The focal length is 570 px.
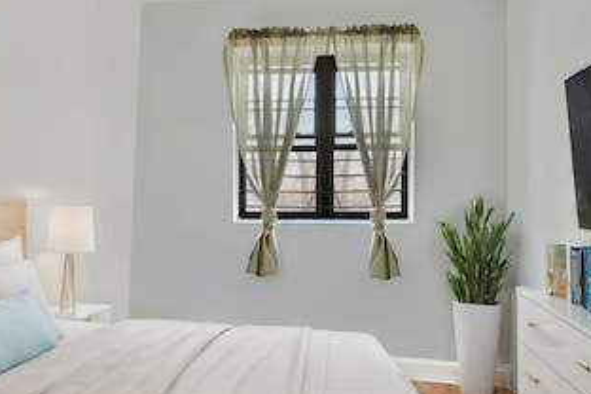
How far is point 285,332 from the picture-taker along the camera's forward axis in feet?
8.58

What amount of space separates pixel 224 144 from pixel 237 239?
730mm

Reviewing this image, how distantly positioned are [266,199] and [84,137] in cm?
135

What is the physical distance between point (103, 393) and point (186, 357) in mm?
435

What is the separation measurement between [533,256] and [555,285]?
94 centimetres

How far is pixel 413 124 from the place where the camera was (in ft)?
13.7

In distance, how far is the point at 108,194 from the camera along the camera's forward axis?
395cm

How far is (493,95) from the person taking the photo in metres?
4.13

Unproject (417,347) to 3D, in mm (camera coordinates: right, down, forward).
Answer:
(878, 1086, 4149)

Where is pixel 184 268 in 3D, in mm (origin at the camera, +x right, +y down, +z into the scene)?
(-855, 544, 4357)

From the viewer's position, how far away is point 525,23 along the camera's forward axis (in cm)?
376

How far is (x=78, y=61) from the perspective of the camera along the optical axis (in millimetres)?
3514

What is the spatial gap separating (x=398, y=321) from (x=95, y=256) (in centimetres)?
217

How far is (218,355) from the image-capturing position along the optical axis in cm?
221

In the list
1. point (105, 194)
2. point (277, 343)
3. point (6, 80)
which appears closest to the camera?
point (277, 343)

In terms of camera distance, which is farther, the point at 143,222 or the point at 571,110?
the point at 143,222

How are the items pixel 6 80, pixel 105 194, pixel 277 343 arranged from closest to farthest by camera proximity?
pixel 277 343 < pixel 6 80 < pixel 105 194

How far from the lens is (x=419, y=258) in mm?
4159

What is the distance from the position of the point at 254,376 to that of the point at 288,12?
3.07 metres

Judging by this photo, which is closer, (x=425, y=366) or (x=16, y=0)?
(x=16, y=0)

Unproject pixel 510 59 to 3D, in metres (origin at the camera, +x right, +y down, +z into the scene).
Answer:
(1.52, -0.97, 4.05)

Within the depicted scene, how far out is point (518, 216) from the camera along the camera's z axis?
3.88 m

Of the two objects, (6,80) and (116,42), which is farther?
(116,42)
